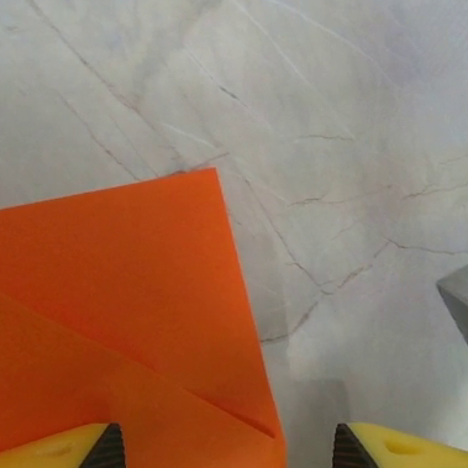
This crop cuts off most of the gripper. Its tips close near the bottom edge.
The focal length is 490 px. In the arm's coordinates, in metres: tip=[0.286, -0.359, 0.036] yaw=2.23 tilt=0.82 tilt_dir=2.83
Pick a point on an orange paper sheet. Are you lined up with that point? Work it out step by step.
Orange paper sheet: at (15, 325)
Going straight down, the gripper lands at: (183, 428)
Offset right in the picture: about -0.033 m
Offset up in the picture: about 0.026 m
Picture right, in the arm's axes = (cos(yaw), sin(yaw)) = (cos(2.23), sin(2.23)) = (-0.612, 0.790)
Picture up, in the arm's axes = (-sin(yaw), cos(yaw)) = (-0.790, -0.612)
Move = offset right * picture right + offset up * picture up = -0.033 * (-0.612, 0.790) + 0.026 * (-0.790, -0.612) = (0.000, -0.042) m
Target = tip + move = (0.286, -0.359) + (0.000, -0.042) = (0.286, -0.401) m
Length of the move = sqrt(0.000^2 + (-0.042)^2) = 0.042 m
Lined up (within 0.02 m)? 0.042 >= 0.02, so no
